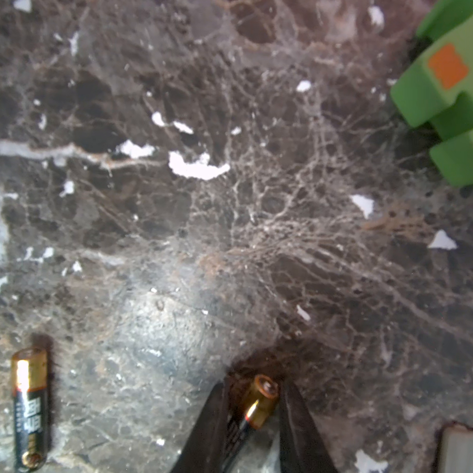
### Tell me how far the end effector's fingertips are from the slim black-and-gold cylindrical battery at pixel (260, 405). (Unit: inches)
About 0.3 inches

